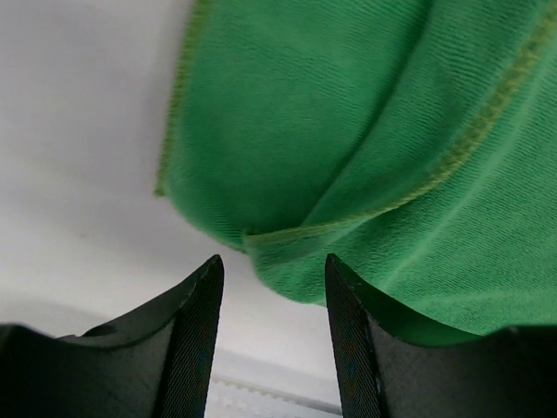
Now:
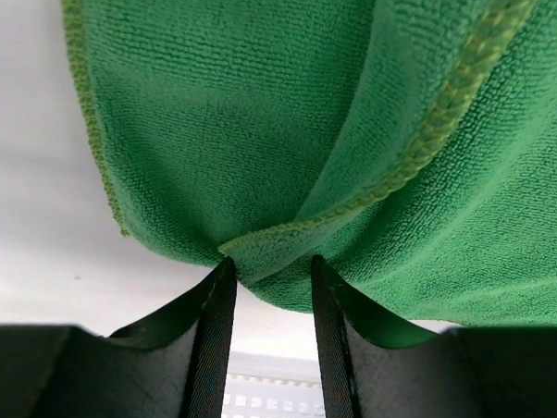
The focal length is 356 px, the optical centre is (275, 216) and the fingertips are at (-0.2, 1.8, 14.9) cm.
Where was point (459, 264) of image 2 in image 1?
[425, 269]
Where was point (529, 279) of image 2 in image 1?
[474, 290]
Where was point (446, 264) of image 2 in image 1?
[416, 268]
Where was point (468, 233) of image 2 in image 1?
[438, 241]
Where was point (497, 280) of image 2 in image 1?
[451, 288]
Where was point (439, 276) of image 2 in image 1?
[409, 279]
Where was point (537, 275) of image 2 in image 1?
[480, 286]
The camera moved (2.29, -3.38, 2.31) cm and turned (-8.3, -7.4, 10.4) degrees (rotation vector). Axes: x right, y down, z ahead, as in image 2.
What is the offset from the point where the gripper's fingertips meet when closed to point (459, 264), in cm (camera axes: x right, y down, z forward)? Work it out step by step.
Same point in image 1: (425, 269)
Lens distortion: small
With the camera's turn undone = (425, 269) rotated by (8.3, 7.4, -10.4) degrees = (484, 185)
Parallax in y = 185 − 264 = -79 px
Pixels from centre = 185 − 216 = -31 px
Depth = (focal length × move down − pixels from centre × move ahead) / parallax = (356 × (-3.38) − (-31) × 2.31) / (-79) = (-1203.28 − (-71.61)) / (-79) = -1131.67 / (-79) = 14.3 cm
Right of the camera = (x − centre x) × depth / focal length = (459 − 275) × 14.3 / 356 = 7.4 cm
Down from the camera = (y − centre y) × depth / focal length = (264 − 216) × 14.3 / 356 = 1.9 cm
Offset = (right, down, depth) − fingertips = (7.4, 1.9, 14.3) − (-0.2, 1.8, 14.9) = (7.6, 0.1, -0.6) cm
Would closing now pinch that exact spot? no
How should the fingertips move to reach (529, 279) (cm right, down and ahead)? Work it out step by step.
Same point in image 1: (474, 290)
Lens distortion: small
With the camera's turn undone = (474, 290) rotated by (8.3, 7.4, -10.4) degrees = (543, 198)
Parallax in y = 198 − 279 = -81 px
Pixels from centre = 198 − 216 = -18 px
Depth = (focal length × move down − pixels from centre × move ahead) / parallax = (356 × (-3.38) − (-18) × 2.31) / (-81) = (-1203.28 − (-41.58)) / (-81) = -1161.7 / (-81) = 14.3 cm
Right of the camera ≈ 10.4 cm
Down from the camera ≈ 2.6 cm
Offset = (right, down, depth) − fingertips = (10.4, 2.6, 14.3) − (-0.2, 1.8, 14.9) = (10.6, 0.8, -0.6) cm
Would closing now pinch that exact spot? no
